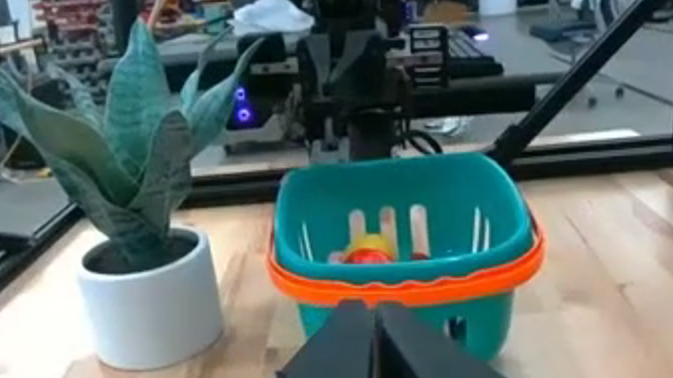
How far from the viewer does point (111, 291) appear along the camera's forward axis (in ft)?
1.438

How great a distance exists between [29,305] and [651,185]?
0.642 meters

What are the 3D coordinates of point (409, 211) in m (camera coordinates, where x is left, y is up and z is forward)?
(-0.062, -0.020, 0.562)

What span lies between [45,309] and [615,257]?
500 mm

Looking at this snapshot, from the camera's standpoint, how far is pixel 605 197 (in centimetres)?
69.3

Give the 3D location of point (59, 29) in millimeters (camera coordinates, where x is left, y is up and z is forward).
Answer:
(1694, 974, 3918)

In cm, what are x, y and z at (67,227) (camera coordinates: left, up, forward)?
(31.4, -4.5, 74.1)

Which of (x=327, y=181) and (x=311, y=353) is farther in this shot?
(x=327, y=181)

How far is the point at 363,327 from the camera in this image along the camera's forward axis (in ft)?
0.300

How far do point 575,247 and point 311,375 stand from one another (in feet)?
1.826

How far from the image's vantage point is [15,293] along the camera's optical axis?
1.957ft

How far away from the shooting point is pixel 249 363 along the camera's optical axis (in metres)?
0.455

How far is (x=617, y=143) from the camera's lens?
78.3 centimetres

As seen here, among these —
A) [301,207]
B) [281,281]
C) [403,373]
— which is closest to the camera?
[403,373]

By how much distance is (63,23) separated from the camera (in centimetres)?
391.8

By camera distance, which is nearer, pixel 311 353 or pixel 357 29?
pixel 311 353

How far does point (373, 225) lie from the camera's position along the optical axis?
55.8 centimetres

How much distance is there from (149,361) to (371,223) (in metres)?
0.215

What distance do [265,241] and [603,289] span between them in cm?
31.7

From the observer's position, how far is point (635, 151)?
0.774 meters

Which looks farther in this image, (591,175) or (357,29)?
(591,175)

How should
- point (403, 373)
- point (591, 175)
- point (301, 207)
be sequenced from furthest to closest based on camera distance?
1. point (591, 175)
2. point (301, 207)
3. point (403, 373)

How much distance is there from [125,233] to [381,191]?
0.214 metres
